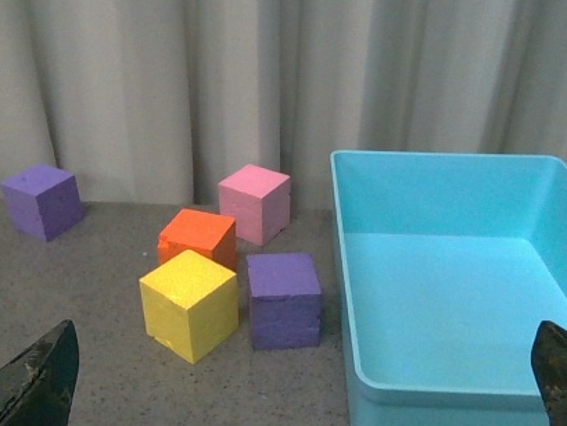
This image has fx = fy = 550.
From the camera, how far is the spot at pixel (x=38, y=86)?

0.645 metres.

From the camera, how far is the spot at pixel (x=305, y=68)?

0.662 metres.

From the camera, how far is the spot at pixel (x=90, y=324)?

0.500 metres.

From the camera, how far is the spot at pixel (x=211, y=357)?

0.470 metres.

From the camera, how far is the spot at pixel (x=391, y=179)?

0.616 metres.

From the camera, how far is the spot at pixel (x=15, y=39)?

0.601 metres.

